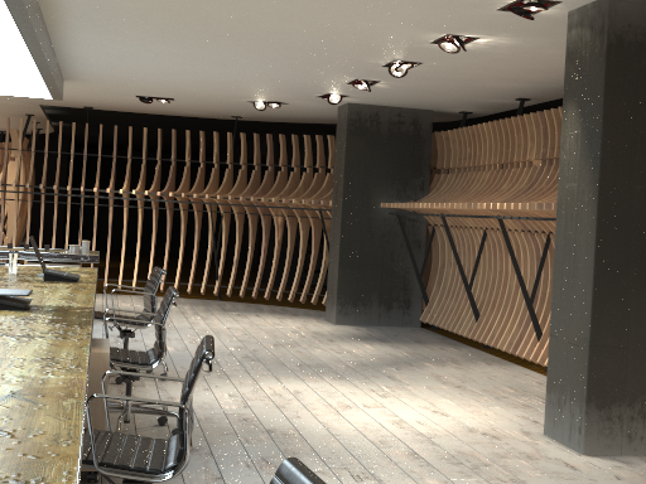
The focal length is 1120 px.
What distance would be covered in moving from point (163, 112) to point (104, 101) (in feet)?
4.63

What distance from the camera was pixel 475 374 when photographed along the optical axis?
9.97m

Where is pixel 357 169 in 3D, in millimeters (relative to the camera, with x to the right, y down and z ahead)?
(438, -909, 14011)

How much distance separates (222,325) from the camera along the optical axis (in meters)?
13.2

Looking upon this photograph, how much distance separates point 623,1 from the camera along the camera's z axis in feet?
21.6

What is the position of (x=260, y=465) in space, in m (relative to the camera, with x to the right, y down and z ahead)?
(-0.32, 1.19, 6.02)

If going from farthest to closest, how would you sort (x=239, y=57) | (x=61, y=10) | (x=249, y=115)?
(x=249, y=115), (x=239, y=57), (x=61, y=10)

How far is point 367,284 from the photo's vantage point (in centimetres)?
1408

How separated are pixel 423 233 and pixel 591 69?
749 cm

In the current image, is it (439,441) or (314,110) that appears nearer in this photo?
(439,441)

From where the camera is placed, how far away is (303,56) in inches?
399

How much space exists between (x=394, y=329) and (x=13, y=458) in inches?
443

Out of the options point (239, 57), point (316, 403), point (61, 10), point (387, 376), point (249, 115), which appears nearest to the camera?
point (316, 403)

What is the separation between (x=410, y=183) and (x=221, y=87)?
2.68m

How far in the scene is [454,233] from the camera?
44.2 ft

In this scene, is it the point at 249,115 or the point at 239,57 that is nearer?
the point at 239,57

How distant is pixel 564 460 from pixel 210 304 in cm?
1009

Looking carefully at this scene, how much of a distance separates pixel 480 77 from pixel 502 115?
486cm

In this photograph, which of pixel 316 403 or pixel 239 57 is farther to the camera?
pixel 239 57

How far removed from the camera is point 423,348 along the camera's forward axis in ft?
38.9

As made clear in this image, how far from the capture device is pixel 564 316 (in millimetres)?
6999

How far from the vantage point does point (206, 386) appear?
865cm

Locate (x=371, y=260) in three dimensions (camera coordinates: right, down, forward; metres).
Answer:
(0.61, 0.23, 14.08)
